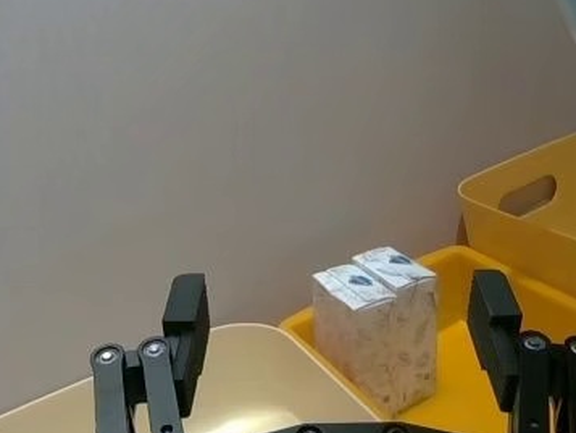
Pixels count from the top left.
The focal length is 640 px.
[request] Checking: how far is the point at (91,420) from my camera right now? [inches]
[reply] 17.5 inches.
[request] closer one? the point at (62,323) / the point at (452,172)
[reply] The point at (62,323).
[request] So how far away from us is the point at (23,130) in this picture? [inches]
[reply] 14.9 inches.
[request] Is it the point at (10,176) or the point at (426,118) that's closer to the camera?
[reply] The point at (10,176).
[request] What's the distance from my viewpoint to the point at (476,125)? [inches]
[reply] 21.3 inches.
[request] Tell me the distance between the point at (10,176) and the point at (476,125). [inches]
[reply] 14.6 inches.
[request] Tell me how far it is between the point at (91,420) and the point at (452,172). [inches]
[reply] 13.5 inches.
